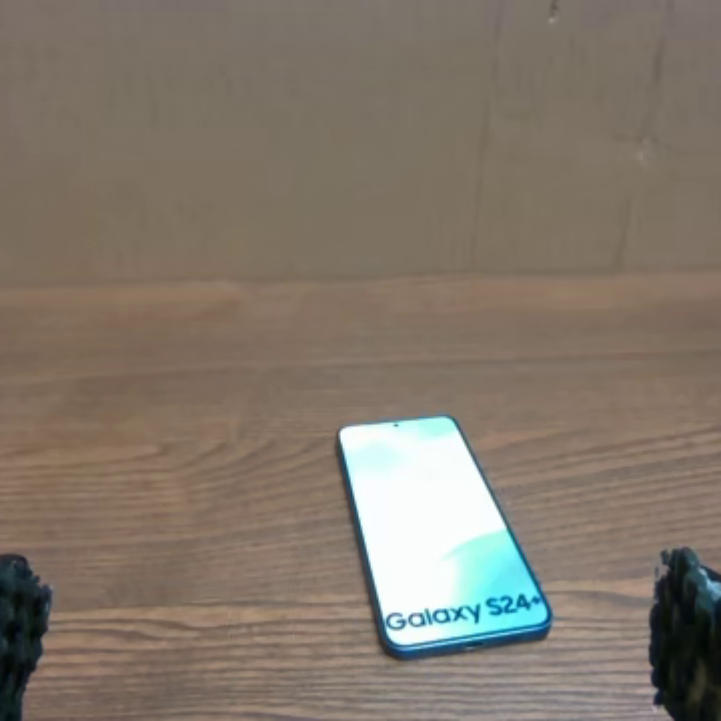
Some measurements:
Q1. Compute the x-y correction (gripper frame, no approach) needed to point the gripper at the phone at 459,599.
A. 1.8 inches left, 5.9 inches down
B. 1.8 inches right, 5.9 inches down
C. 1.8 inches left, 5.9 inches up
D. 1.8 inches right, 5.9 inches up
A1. B

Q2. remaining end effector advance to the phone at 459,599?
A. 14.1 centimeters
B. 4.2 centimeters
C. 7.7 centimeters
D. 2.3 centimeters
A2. A

